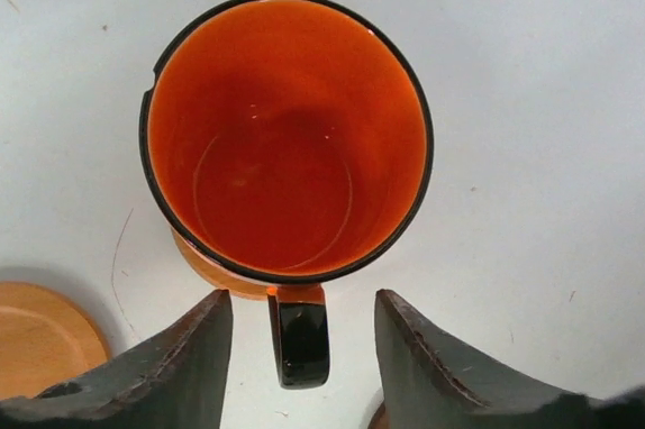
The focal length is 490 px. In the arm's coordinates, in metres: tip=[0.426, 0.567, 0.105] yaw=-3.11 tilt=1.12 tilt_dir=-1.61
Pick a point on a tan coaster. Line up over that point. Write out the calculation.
Tan coaster: pixel (5, 335)
Spot straight below the gripper: (303, 299)
Offset right in the picture ≈ -0.115 m
Offset up in the picture ≈ -0.009 m
Picture right, in the arm's axes = (cos(yaw), sin(yaw)) = (cos(-3.11), sin(-3.11)) = (-1.000, -0.032)
Picture up, in the arm's axes = (-sin(yaw), cos(yaw)) = (0.032, -1.000)
Move = offset right * picture right + offset up * picture up = -0.115 * (-1.000, -0.032) + (-0.009) * (0.032, -1.000) = (0.115, 0.013) m
Goal = tip + move = (0.426, 0.567) + (0.115, 0.013) = (0.541, 0.580) m
Distance to move = sqrt(0.115^2 + 0.013^2) = 0.116 m
Lined up to begin with (within 0.02 m)? 0.116 >= 0.02, so no
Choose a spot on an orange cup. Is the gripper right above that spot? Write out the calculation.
Orange cup: pixel (285, 130)
Spot straight below the gripper: (303, 299)
Offset right in the picture ≈ 0.000 m
Offset up in the picture ≈ 0.080 m
Picture right, in the arm's axes = (cos(yaw), sin(yaw)) = (cos(-3.11), sin(-3.11)) = (-1.000, -0.032)
Picture up, in the arm's axes = (-sin(yaw), cos(yaw)) = (0.032, -1.000)
Move = offset right * picture right + offset up * picture up = 0.000 * (-1.000, -0.032) + 0.080 * (0.032, -1.000) = (0.003, -0.080) m
Goal = tip + move = (0.426, 0.567) + (0.003, -0.080) = (0.429, 0.487) m
Distance to move = sqrt(0.003^2 + (-0.080)^2) = 0.080 m
Lined up (within 0.02 m)? 0.080 >= 0.02, so no
